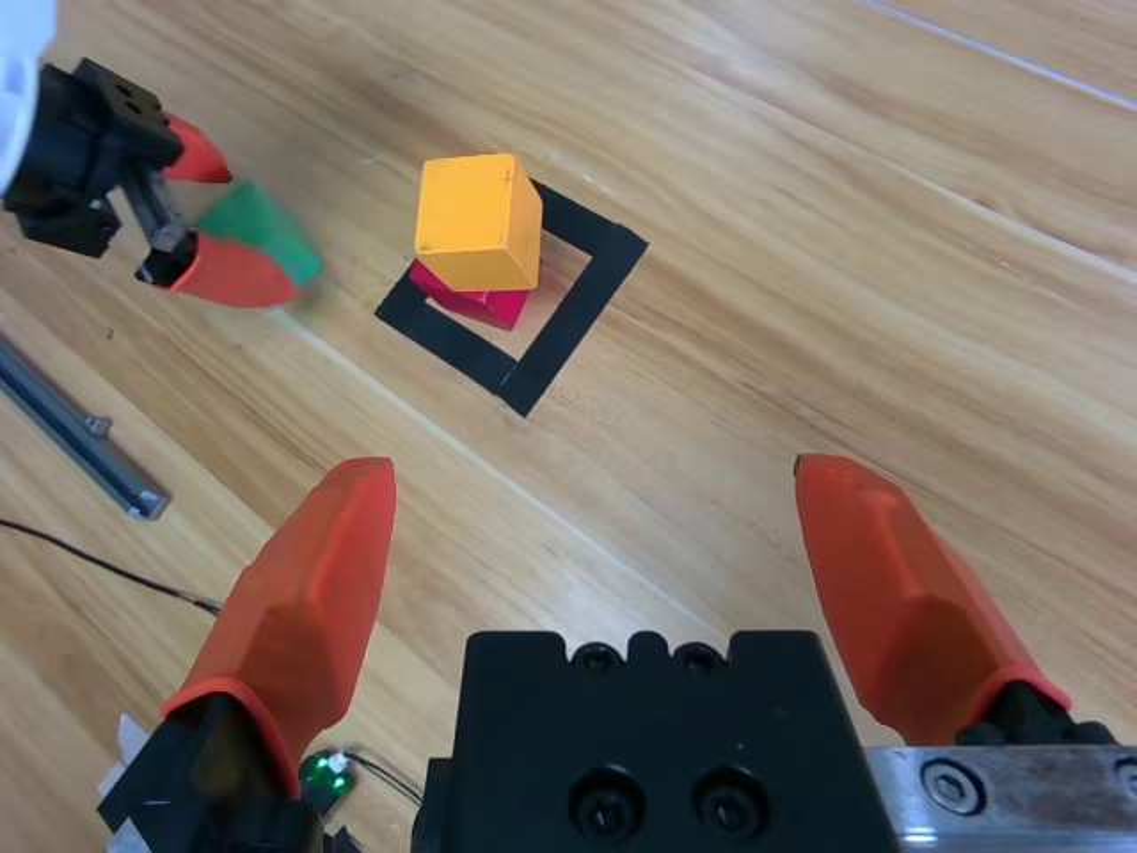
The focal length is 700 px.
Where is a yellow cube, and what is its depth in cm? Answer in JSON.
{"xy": [480, 203], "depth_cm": 26.6}
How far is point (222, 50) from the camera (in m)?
0.419
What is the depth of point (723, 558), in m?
0.299
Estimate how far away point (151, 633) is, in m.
0.356
